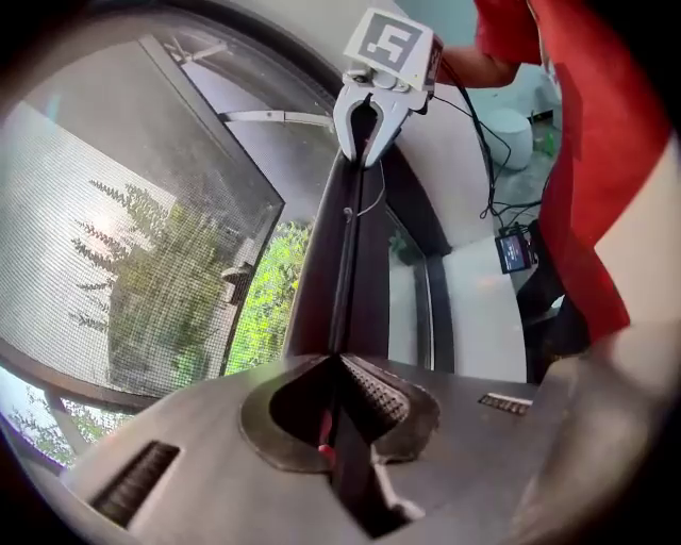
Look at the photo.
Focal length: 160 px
Figure out whether the spot at 445,214 or the spot at 216,343 is nearer the camera. Use a full sentence.
Answer:
Of the spot at 216,343 and the spot at 445,214, nearest the camera position is the spot at 216,343.
Roughly how far is the spot at 356,227 from the spot at 322,150 in the actual scene? Round it. Use a full sentence.
Answer:
The distance separating the spot at 356,227 and the spot at 322,150 is roughly 16 inches.
quick q: the spot at 322,150 under 40 inches from the cam? Reply YES or NO.
Answer:
YES
From this vantage point, how far off is the spot at 333,251? Round it. Use a full sentence.
Answer:
The z-distance from the camera to the spot at 333,251 is 5 inches.
Give me the range from the camera to the spot at 356,227. Round it. Use a full sentence.
Answer:
From where the picture was taken, the spot at 356,227 is about 6 inches away.
Please report the distance between the lens and the spot at 459,309. Round it. Use a full sentence.
Answer:
Looking through the camera, the spot at 459,309 is about 23 inches away.
